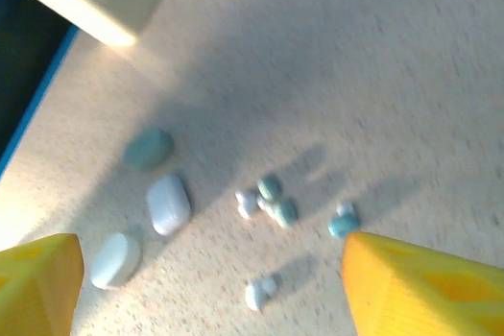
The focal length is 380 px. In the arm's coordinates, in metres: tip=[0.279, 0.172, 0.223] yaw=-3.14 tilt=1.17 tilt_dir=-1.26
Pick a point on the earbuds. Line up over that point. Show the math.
Earbuds: at (283, 211)
Going straight down, the gripper lands at: (410, 325)
Gap right in the image ≈ -0.068 m
Gap up in the image ≈ 0.085 m
Image right, in the arm's axes = (cos(yaw), sin(yaw)) = (cos(-3.14), sin(-3.14)) = (-1.000, -0.002)
Image up, in the arm's axes = (-sin(yaw), cos(yaw)) = (0.002, -1.000)
Move = gap right × image right + gap up × image up = -0.068 × (-1.000, -0.002) + 0.085 × (0.002, -1.000) = (0.068, -0.085) m
Goal = tip + move = (0.279, 0.172) + (0.068, -0.085) = (0.347, 0.087) m
Length of the move = √(0.068² + (-0.085)²) = 0.109 m
Lined up before moving (within 0.02 m)? 0.109 ≥ 0.02, so no
